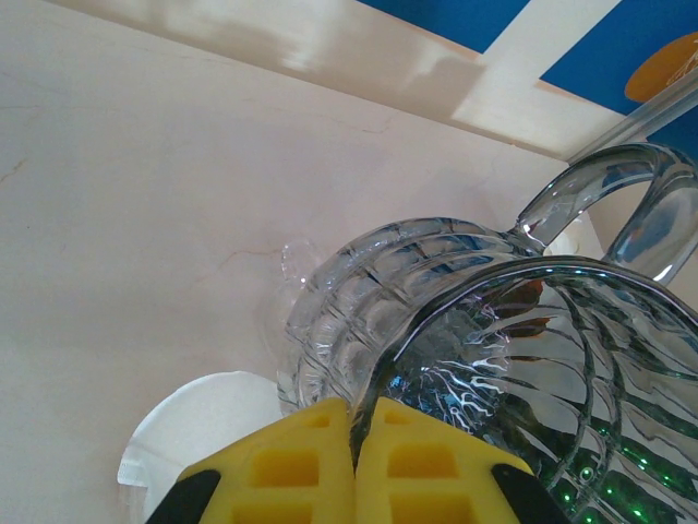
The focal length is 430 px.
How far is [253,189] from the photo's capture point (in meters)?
0.503

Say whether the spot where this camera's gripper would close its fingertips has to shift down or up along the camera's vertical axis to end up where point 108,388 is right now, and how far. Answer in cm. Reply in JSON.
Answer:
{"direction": "down", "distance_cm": 7.0}

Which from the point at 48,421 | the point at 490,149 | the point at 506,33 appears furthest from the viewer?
the point at 490,149

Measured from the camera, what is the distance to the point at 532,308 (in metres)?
0.137

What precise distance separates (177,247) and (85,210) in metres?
0.089

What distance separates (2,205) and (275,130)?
304 mm

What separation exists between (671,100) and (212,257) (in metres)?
0.838

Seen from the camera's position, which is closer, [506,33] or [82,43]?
[82,43]

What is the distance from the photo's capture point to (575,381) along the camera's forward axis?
0.140 meters

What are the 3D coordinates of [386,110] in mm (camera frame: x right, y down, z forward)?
(59, -240, 683)

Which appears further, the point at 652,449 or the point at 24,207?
the point at 24,207

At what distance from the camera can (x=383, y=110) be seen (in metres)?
0.679

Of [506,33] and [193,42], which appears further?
[506,33]

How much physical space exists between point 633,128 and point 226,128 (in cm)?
76.2

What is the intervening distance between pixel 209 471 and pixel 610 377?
0.124m

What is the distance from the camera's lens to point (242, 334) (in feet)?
1.394

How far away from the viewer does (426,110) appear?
73.7 centimetres

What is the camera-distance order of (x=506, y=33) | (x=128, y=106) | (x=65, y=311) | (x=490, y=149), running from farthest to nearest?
1. (x=490, y=149)
2. (x=506, y=33)
3. (x=128, y=106)
4. (x=65, y=311)

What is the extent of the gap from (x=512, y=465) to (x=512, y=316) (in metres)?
0.082

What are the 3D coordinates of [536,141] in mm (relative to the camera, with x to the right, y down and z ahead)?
(372, -239, 852)

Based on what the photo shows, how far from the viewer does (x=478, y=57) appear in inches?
25.62

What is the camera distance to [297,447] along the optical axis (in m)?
0.071

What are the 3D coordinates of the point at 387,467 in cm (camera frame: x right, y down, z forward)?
(0.6, 3.1, 6.5)

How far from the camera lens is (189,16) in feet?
1.754

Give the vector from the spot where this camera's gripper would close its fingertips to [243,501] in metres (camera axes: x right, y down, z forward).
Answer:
(-0.016, -0.002, -0.036)

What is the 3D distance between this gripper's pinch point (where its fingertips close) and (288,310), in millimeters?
371

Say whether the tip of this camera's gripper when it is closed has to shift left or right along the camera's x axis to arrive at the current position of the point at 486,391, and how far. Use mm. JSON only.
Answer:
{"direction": "right", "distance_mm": 46}
